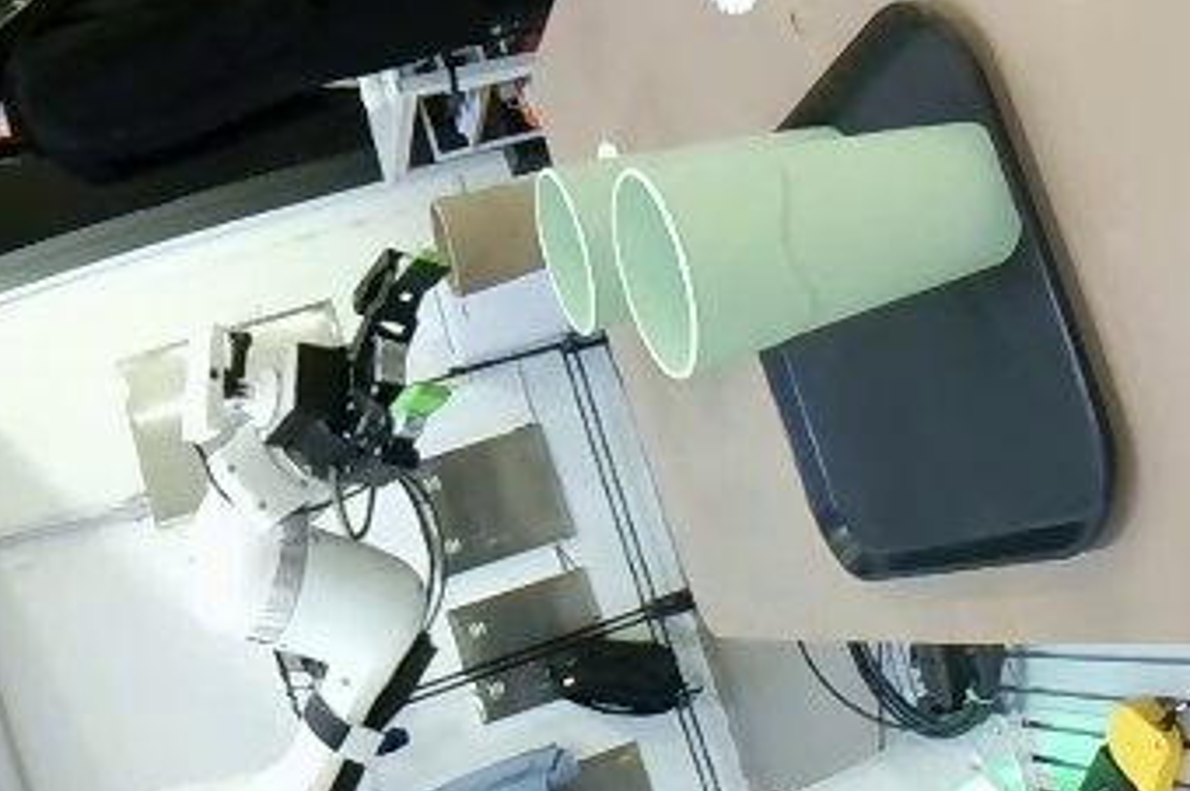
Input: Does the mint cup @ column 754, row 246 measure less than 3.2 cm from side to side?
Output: nope
